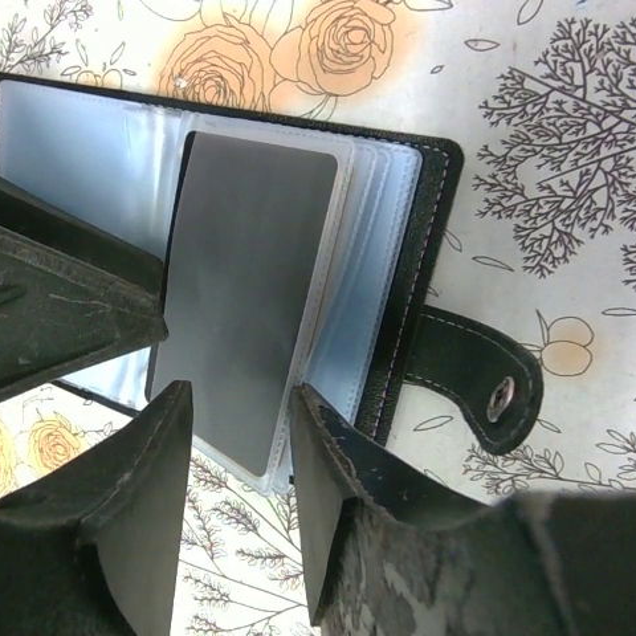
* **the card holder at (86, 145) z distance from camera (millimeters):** 187
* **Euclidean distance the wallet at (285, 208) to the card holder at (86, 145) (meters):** 0.08
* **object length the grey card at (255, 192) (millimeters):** 85
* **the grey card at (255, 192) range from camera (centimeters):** 15
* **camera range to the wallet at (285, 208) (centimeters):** 14
